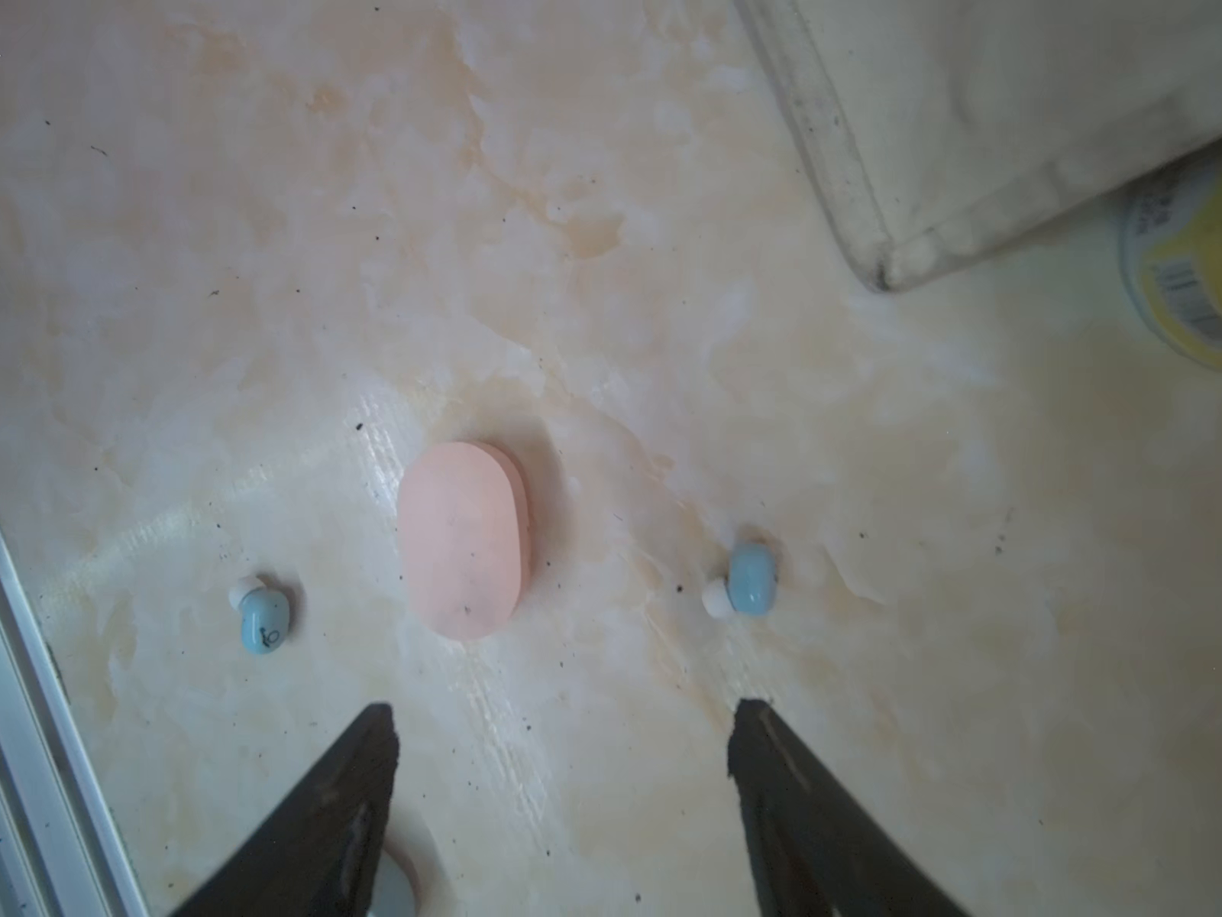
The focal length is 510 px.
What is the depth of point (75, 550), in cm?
21.4
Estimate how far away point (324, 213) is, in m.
0.196
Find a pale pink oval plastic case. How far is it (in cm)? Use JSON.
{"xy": [460, 494], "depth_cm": 16.4}
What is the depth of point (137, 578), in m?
0.209
